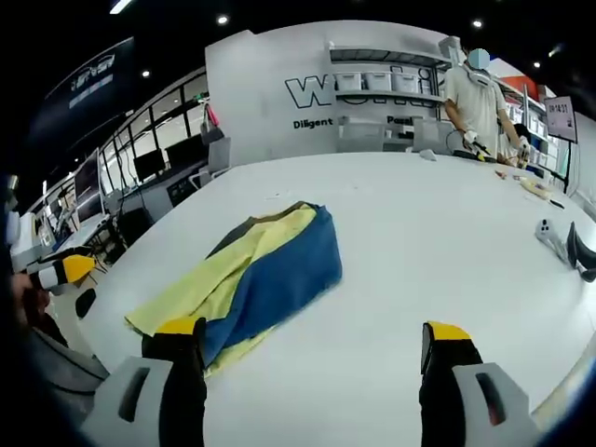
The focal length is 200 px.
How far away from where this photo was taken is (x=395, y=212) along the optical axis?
401 mm

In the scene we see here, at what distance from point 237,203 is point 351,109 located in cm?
241.6

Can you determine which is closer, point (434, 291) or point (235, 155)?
point (434, 291)

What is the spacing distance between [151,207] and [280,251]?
7.788ft

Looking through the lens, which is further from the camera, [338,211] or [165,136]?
[165,136]

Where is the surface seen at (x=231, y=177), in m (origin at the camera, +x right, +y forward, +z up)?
(-0.394, 0.917, 0.282)

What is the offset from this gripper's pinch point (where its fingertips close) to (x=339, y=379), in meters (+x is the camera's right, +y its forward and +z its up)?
(0.018, 0.022, -0.086)

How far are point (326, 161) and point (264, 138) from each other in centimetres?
203.4

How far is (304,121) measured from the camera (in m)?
2.39

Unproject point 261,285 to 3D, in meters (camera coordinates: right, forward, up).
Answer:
(-0.068, 0.267, -0.075)

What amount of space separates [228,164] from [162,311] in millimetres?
2034

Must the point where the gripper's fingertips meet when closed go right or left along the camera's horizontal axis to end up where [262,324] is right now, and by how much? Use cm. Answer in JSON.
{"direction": "left", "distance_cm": 6.7}

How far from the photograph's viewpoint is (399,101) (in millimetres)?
2070

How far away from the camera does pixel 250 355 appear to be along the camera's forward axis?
18.1 cm

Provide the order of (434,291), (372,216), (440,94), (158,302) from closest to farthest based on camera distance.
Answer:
(434,291)
(158,302)
(372,216)
(440,94)

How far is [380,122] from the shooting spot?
7.459ft

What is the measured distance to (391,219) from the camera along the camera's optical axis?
38.2 cm

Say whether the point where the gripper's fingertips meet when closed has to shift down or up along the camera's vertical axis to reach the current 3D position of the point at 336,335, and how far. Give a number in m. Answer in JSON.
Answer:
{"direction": "down", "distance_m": 0.058}

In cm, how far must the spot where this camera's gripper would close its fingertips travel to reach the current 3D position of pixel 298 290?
13.0

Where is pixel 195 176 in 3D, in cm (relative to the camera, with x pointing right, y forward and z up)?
(-138.4, 203.2, 68.5)

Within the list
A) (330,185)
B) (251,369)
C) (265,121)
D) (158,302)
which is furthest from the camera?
(265,121)

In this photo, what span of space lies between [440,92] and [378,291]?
280.2 centimetres

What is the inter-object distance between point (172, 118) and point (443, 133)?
4628 mm

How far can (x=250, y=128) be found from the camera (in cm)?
242.4

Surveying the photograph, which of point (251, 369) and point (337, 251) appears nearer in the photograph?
point (251, 369)

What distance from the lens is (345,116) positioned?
199.9cm

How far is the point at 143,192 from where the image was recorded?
66.43 inches
